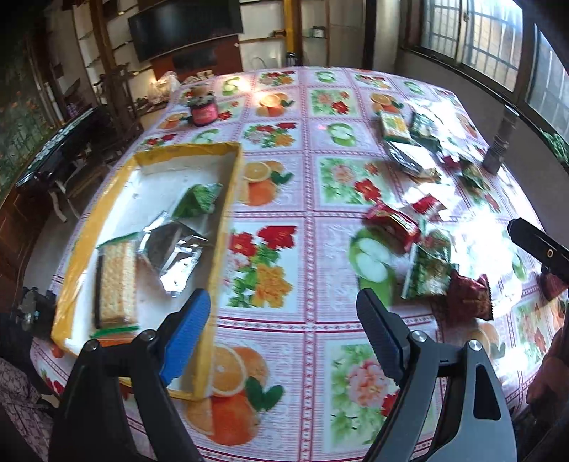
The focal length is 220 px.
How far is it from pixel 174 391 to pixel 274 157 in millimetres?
305

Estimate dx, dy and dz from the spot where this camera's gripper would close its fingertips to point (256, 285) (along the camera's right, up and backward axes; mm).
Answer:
(-23, -11, -63)

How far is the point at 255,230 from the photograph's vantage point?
23.0cm

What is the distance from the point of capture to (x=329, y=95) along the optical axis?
0.395 meters

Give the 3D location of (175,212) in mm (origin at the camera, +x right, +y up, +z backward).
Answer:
(-123, 26, -231)

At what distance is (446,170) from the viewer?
281mm

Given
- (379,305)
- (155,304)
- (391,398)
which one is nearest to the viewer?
(379,305)

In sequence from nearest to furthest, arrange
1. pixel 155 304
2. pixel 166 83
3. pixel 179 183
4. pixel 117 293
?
pixel 117 293 < pixel 155 304 < pixel 179 183 < pixel 166 83

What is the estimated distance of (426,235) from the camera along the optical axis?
0.193 metres

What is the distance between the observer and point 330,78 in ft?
1.396

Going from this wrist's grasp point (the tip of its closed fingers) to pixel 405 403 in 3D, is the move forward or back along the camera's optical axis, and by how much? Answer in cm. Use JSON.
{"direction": "back", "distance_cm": 9.1}

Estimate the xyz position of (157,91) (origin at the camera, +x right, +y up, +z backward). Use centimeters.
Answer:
(-133.0, 152.8, -168.4)

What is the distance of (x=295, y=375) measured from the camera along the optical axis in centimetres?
14.4

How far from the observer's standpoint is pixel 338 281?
0.190 meters

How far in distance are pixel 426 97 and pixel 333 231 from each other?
493 mm

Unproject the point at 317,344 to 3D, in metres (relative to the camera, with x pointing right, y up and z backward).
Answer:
(0.028, -0.088, -0.158)

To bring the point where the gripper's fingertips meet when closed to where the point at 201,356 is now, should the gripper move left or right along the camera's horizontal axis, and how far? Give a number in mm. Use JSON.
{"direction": "left", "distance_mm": 55}

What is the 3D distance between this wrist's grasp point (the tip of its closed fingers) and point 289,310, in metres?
0.056

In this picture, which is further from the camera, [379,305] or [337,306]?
[337,306]

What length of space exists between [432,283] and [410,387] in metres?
0.153

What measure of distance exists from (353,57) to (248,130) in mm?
2123

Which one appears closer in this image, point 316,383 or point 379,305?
point 379,305

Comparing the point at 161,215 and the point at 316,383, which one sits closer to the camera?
the point at 316,383

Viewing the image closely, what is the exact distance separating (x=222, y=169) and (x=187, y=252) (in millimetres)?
145

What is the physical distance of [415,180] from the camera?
0.264 metres

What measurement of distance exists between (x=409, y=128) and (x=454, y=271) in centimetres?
32.4

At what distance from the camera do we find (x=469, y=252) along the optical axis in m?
0.193
